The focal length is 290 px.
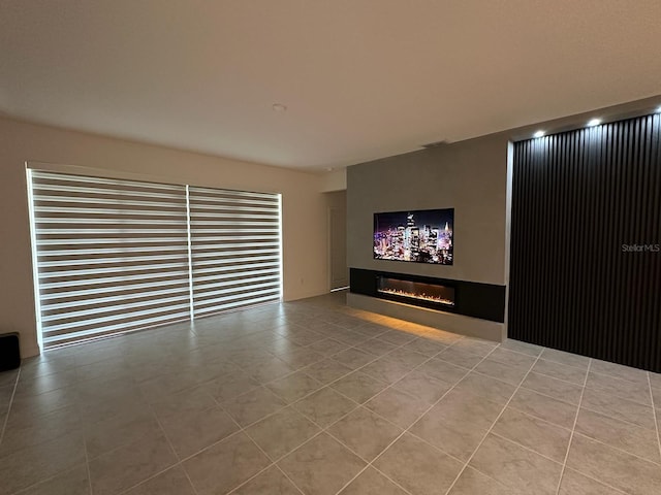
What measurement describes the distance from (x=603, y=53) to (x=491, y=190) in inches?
74.6

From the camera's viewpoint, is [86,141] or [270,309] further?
[270,309]

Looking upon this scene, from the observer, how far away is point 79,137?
369cm

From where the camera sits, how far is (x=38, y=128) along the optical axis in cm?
343

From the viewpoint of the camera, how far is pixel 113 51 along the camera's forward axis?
1.99 metres

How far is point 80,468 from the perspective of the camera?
69.9 inches

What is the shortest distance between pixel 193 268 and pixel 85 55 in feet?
11.0

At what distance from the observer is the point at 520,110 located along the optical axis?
9.86 ft

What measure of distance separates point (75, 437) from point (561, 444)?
338 centimetres

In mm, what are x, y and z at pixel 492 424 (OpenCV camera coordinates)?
(1212, 1328, 2146)

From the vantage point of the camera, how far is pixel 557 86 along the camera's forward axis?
8.14 ft

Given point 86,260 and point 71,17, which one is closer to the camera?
point 71,17

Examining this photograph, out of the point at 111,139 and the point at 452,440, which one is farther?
the point at 111,139

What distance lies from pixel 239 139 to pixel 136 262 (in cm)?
238

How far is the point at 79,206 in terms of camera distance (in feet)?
12.5

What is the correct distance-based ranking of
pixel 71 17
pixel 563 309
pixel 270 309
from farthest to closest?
1. pixel 270 309
2. pixel 563 309
3. pixel 71 17

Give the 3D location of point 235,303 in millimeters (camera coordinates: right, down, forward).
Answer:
(-1799, 1071, 5449)

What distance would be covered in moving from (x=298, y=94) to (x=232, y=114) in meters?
0.89

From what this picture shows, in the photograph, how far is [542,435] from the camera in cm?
203

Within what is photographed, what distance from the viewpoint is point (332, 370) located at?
9.84 feet

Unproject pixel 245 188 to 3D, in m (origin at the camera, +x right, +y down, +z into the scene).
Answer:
(-1.59, -1.11, 5.34)

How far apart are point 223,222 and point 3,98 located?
2917 mm

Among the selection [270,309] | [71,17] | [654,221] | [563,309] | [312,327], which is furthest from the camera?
[270,309]
